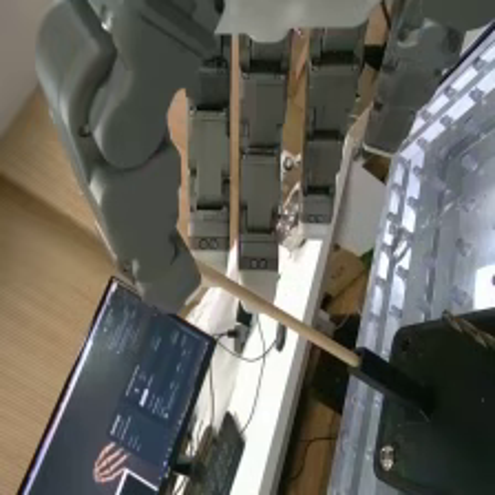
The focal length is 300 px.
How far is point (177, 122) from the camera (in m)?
3.071
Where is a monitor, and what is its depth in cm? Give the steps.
Position in the image: (120, 418)
Endpoints: (66, 386), (182, 436)
Apparent size = √((182 − 66)² + (436 − 386)²) = 126 px
Actual size ≈ 31.8 cm
Depth = focal length × actual size / apparent size = 300 × 31.8 / 126 = 75.7 cm
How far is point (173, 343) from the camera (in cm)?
82.5
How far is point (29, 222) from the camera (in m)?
2.431
